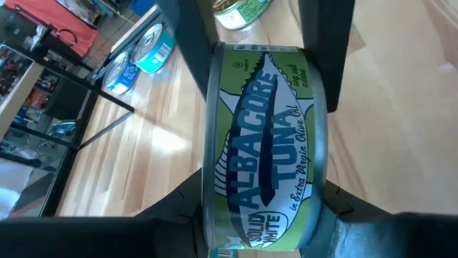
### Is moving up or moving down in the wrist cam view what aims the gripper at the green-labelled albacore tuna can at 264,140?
Nudge it up.

